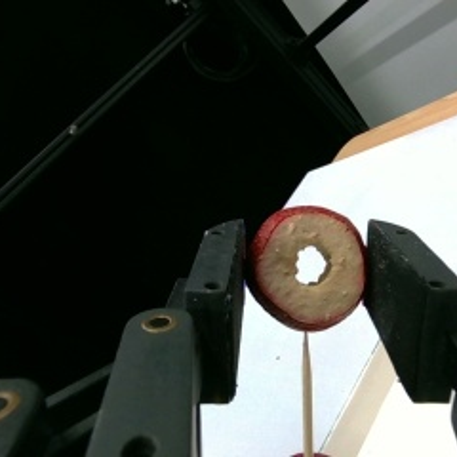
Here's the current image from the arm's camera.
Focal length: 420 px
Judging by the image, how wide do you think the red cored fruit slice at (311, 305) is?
0.023m.
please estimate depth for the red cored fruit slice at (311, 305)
0.081m.
